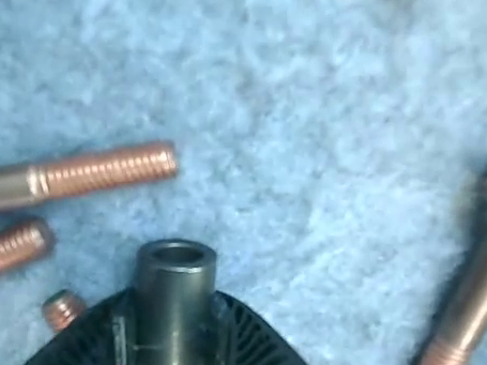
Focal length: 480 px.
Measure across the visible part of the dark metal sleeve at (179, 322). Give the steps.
Physical size ≈ 1.7 cm
Opposite edges: (135, 320), (209, 324)
Size in pixels = sqrt((209 - 135)^2 + (324 - 320)^2) = 74 px
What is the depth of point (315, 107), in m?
0.100
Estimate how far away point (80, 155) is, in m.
0.100
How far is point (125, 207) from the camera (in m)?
0.109
